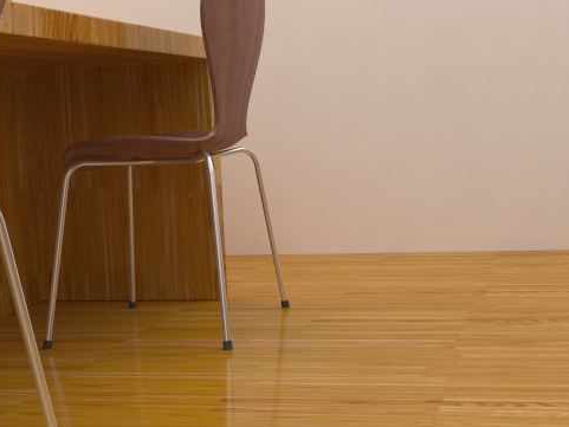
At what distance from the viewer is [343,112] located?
3108 mm

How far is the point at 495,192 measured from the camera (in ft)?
9.89

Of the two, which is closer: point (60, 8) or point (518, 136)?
point (518, 136)

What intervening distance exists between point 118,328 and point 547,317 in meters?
0.87

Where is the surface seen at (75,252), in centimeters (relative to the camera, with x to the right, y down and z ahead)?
(-50, 9, 253)

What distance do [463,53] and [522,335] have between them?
129 centimetres

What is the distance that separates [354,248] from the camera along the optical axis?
10.3 ft

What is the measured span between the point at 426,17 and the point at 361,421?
182 cm

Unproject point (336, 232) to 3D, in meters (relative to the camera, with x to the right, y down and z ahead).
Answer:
(0.16, 0.06, 3.15)

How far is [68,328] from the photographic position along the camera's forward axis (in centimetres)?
222

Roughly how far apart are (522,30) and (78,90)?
1269mm

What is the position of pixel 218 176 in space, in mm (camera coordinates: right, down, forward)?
(-153, -85, 2447)

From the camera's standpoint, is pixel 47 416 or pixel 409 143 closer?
pixel 47 416

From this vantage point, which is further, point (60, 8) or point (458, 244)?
point (60, 8)

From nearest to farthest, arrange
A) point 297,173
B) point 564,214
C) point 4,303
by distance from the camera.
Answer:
point 4,303 < point 564,214 < point 297,173

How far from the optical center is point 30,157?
252cm

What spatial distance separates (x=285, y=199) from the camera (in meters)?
3.18

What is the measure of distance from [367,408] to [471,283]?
106 cm

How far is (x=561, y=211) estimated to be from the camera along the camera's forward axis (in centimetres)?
297

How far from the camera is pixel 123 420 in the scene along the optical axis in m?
1.52

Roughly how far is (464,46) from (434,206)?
47 centimetres

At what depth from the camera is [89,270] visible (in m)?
2.53

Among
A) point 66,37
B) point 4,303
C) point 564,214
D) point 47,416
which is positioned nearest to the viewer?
point 47,416
